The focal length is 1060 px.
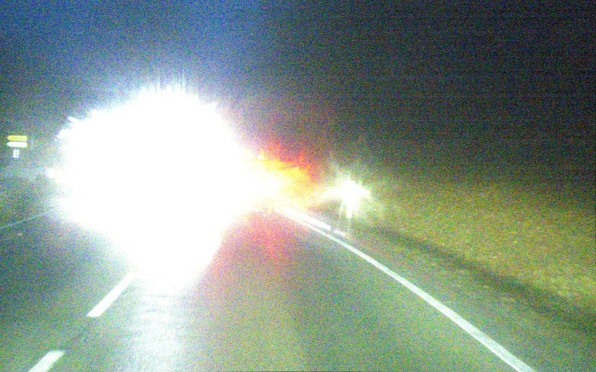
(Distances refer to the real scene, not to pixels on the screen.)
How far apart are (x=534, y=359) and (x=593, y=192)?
970cm

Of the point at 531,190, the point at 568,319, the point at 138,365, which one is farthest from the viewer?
the point at 531,190

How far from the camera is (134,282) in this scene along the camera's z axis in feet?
45.0

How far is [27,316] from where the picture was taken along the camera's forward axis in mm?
10509

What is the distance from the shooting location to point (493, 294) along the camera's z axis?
11.6 meters

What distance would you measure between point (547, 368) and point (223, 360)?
250cm

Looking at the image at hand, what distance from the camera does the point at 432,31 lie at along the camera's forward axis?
116 ft

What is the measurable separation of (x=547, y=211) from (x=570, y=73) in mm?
6324

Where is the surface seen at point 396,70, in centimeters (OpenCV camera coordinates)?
(377, -417, 3994)

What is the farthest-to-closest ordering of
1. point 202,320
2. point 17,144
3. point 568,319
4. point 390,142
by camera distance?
point 17,144
point 390,142
point 202,320
point 568,319

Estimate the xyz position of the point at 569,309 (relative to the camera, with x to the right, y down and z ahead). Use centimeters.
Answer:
(280, 130, 1090)

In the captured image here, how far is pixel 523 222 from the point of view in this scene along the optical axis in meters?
17.9

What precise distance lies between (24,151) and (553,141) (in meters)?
35.6

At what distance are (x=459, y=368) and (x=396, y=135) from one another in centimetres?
3463

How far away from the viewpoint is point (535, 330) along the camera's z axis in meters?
9.35

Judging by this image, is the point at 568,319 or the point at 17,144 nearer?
the point at 568,319

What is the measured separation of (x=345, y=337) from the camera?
9545 mm

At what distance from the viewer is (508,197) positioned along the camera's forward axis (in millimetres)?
21187

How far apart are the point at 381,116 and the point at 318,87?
1378cm

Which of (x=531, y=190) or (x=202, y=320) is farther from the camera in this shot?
(x=531, y=190)

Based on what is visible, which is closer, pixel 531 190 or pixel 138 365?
pixel 138 365

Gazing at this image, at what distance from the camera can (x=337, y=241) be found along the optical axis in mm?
21475

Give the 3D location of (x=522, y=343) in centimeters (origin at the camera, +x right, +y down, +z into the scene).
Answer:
(202, 143, 947)
